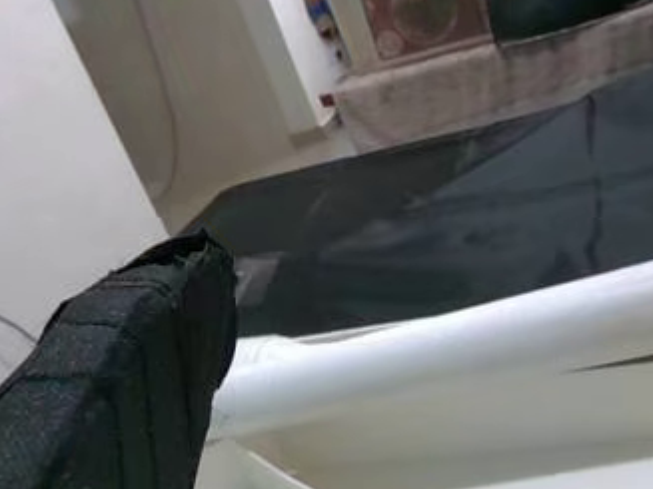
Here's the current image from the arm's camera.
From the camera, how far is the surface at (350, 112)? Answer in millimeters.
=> Estimated at 1002 millimeters.
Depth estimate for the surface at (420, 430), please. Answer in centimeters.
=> Maybe 29.8 centimeters.
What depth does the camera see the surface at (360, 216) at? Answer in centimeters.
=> The surface at (360, 216) sits about 57.6 centimeters away.
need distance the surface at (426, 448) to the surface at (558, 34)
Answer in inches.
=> roughly 27.1 inches
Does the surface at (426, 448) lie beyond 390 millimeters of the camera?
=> No.
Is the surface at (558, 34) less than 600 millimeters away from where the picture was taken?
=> No.
